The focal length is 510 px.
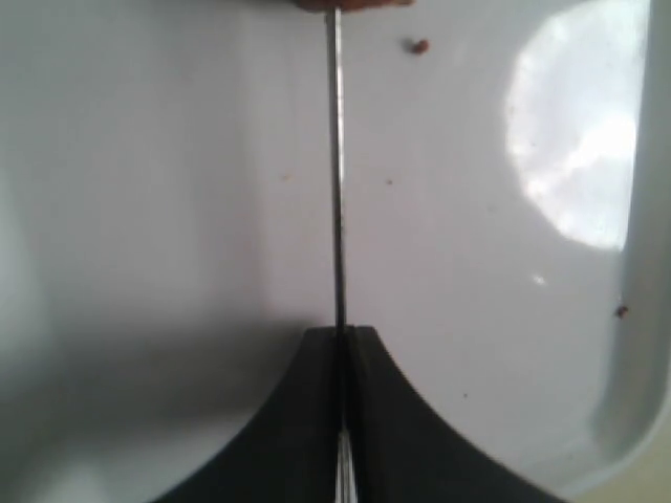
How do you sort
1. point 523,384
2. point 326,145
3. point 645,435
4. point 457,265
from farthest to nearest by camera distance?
1. point 645,435
2. point 523,384
3. point 457,265
4. point 326,145

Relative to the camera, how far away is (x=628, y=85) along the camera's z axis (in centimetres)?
14.4

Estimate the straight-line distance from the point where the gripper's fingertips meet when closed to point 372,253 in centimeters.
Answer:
2.8

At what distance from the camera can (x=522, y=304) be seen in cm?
15.2

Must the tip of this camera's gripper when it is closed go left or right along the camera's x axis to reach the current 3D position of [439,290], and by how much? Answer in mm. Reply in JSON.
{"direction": "right", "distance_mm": 27}

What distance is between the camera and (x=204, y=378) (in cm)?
11.8

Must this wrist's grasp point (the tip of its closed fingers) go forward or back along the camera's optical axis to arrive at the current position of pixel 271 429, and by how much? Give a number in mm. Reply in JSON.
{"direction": "back", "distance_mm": 44}

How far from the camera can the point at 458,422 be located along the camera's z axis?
15.6 cm

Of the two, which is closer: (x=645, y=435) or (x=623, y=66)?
(x=623, y=66)

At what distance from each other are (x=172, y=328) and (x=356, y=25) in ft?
0.246

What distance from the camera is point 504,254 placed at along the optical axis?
14.3cm

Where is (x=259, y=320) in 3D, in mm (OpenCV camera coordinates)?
(-17, 21, 119)

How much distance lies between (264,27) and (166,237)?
0.046m

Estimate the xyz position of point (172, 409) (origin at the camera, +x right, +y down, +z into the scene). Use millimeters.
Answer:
(-36, 41, 117)

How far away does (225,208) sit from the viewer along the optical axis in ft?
0.355

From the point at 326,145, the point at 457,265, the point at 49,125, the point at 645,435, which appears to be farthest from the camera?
the point at 645,435

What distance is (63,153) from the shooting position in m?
0.093

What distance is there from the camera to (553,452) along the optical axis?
0.584 feet

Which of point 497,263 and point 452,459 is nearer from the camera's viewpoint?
point 452,459

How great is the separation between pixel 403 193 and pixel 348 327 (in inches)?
1.37

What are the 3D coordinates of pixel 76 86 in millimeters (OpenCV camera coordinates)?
(-45, -25, 91)

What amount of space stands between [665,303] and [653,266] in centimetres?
1.6

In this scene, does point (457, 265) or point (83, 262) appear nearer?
point (83, 262)

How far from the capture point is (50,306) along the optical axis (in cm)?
10.0

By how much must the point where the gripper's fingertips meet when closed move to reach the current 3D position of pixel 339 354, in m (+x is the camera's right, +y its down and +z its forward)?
(-0.001, -0.007, -0.017)

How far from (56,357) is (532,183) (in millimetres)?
121
